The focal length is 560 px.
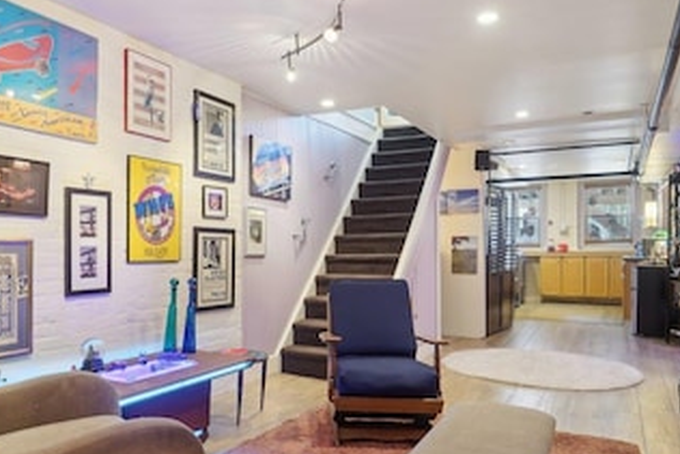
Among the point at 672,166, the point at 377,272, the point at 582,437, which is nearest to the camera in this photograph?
the point at 582,437

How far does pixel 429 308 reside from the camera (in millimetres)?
6700

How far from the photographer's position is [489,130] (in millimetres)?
6601

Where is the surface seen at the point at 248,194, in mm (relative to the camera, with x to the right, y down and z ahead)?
(-839, -274, 4941)

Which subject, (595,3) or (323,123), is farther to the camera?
(323,123)

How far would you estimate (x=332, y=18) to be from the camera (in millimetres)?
3394

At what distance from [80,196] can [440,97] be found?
10.8ft

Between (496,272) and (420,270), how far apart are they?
5.83 ft

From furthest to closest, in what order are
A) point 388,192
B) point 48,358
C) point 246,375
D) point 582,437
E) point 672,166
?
point 672,166 → point 388,192 → point 246,375 → point 582,437 → point 48,358

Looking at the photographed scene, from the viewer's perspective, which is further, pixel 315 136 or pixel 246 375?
pixel 315 136

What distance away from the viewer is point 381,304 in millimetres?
3931

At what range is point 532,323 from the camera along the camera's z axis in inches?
346

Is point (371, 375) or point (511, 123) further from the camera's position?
point (511, 123)

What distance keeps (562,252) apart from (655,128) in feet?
21.2

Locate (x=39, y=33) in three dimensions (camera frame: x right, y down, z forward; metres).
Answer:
(-1.67, -1.07, 3.00)

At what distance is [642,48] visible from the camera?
13.2ft

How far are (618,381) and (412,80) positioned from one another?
3169 millimetres

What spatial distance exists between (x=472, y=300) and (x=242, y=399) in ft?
13.8

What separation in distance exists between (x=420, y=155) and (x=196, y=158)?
4144 millimetres

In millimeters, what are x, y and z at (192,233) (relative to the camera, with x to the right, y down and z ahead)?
(-1132, 57, 4142)

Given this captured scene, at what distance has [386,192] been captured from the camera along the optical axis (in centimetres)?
730

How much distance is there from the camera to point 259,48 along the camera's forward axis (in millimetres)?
3869

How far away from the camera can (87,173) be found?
3275 millimetres
